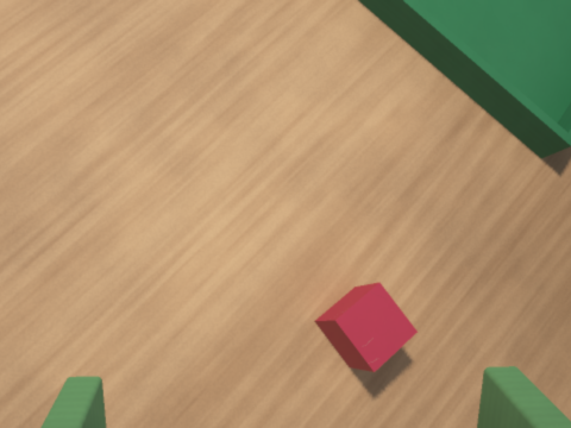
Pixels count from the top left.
What lateral and vertical jog brings the TCP onto the line toward point (x=81, y=194)? Reply in plain English.
Answer: Translate 6.6 cm left and 3.4 cm up.
What lateral and vertical jog brings the TCP onto the line toward point (x=408, y=416)? Reply in plain English.
Answer: Translate 4.9 cm right and 4.4 cm down.
Along the line the hand is pointing, how far ahead of the fingertips does the cube at (x=365, y=327) lie? Reply in plain English.
Answer: Roughly 4.9 cm.
Does the cube at (x=365, y=327) lie on the left-hand or right-hand side of the gripper? Reply in plain English.
Answer: Easy: right.
Depth of point (x=81, y=194) from the viewer? Reply in plain English.
Answer: Around 18.1 cm.
Moving forward 2 cm along where it's aimed, does the hand stay short of point (x=408, y=416)?
Answer: yes
